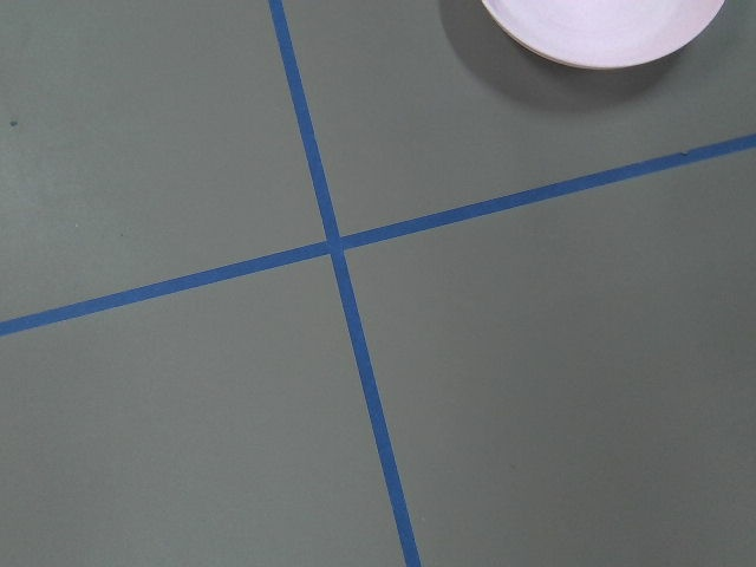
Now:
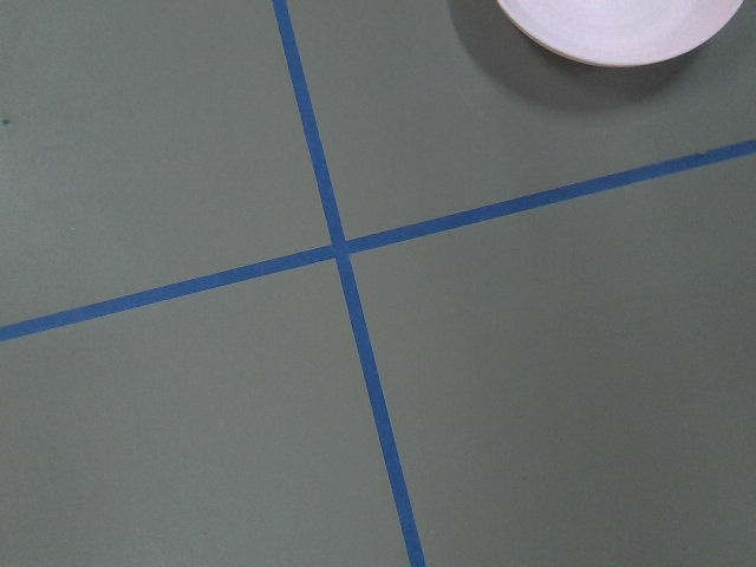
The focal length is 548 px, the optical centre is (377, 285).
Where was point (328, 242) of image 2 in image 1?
[324, 239]
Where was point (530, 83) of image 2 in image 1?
[519, 85]
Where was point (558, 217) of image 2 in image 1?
[545, 215]
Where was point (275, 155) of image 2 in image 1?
[272, 155]
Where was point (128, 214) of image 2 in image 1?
[130, 212]
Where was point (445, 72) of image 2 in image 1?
[436, 75]
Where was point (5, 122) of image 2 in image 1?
[13, 123]
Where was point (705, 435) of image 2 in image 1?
[689, 425]
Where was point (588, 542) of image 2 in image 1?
[576, 530]
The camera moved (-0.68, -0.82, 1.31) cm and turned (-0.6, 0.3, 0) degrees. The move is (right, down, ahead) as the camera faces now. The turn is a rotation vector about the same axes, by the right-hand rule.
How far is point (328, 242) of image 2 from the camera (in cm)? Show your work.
Same point in image 1: (324, 239)
Lens distortion: small
Without the rotation = (324, 239) rotated by (0.6, -0.3, 0) degrees = (321, 233)
Parallax in y = 233 - 242 = -9 px, too small to triangulate
Depth ~ 39.2 cm
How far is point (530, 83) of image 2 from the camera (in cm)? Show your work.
Same point in image 1: (519, 85)
Lens distortion: small
Without the rotation = (519, 85) rotated by (0.6, -0.3, 0) degrees = (516, 79)
Parallax in x = 516 - 530 = -14 px
Pixels from centre = 516 - 377 = 139 px
Depth = (focal length * move right - pixels from centre * move ahead) / parallax = (548 * (-0.68) - 139 * 1.31) / (-14) = (-372.64 - 182.09) / (-14) = -554.73 / (-14) = 39.6 cm
